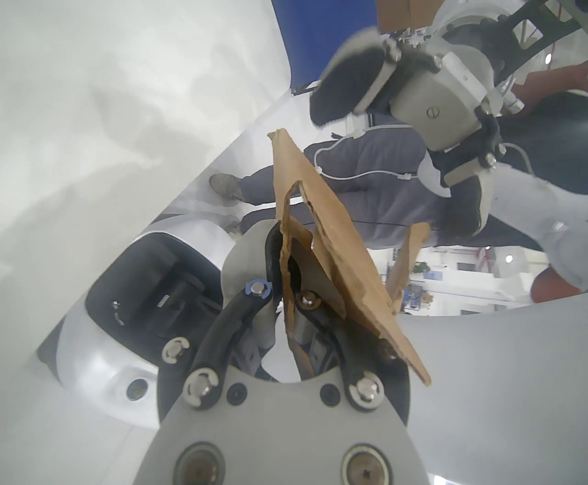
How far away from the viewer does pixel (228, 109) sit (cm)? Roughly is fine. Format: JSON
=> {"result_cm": 33}
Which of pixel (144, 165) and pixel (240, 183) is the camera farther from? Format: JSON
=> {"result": "pixel (240, 183)"}
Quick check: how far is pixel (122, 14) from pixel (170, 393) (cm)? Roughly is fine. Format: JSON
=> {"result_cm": 32}
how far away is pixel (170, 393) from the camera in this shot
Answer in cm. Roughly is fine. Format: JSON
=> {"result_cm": 6}
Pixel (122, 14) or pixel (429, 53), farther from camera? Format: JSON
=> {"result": "pixel (122, 14)"}
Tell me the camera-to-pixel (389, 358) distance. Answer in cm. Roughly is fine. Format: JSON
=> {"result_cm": 7}
